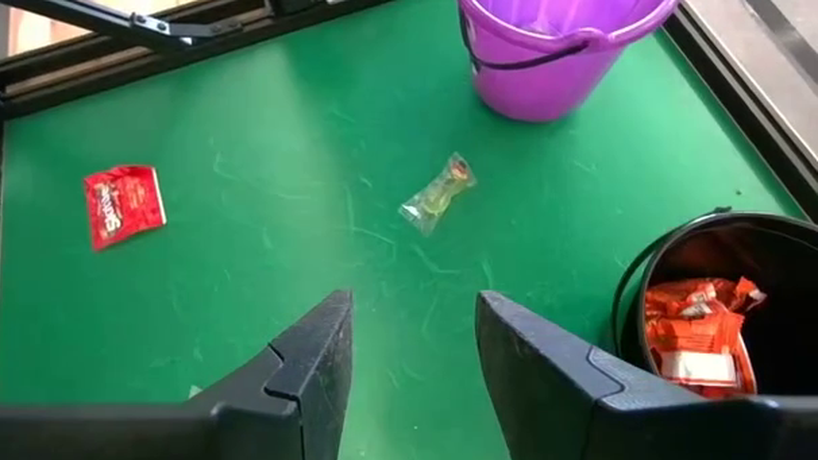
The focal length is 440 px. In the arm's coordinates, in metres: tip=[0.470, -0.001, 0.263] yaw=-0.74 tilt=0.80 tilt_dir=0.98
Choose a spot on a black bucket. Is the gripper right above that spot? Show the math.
Black bucket: pixel (729, 244)
Going straight down, the gripper lands at: (444, 400)
Error right in the image ≈ 0.191 m
Error up in the image ≈ 0.088 m
Image right, in the arm's axes = (cos(yaw), sin(yaw)) = (cos(-0.74), sin(-0.74)) = (0.738, -0.674)
Image up, in the arm's axes = (-sin(yaw), cos(yaw)) = (0.674, 0.738)
Move = error right × image right + error up × image up = 0.191 × (0.738, -0.674) + 0.088 × (0.674, 0.738) = (0.200, -0.064) m
New position = tip + move = (0.470, -0.001) + (0.200, -0.064) = (0.670, -0.065) m
Length of the move = √(0.200² + (-0.064)²) = 0.210 m
Lined up (within 0.02 m)? 0.210 ≥ 0.02, so no
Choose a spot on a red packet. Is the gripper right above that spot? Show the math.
Red packet: pixel (123, 194)
Going straight down, the gripper lands at: (444, 400)
Error right in the image ≈ -0.307 m
Error up in the image ≈ 0.192 m
Image right, in the arm's axes = (cos(yaw), sin(yaw)) = (cos(-0.74), sin(-0.74)) = (0.738, -0.674)
Image up, in the arm's axes = (-sin(yaw), cos(yaw)) = (0.674, 0.738)
Move = error right × image right + error up × image up = -0.307 × (0.738, -0.674) + 0.192 × (0.674, 0.738) = (-0.097, 0.349) m
New position = tip + move = (0.470, -0.001) + (-0.097, 0.349) = (0.373, 0.348) m
Length of the move = √((-0.097)² + 0.349²) = 0.362 m
Lined up (within 0.02 m)? 0.362 ≥ 0.02, so no
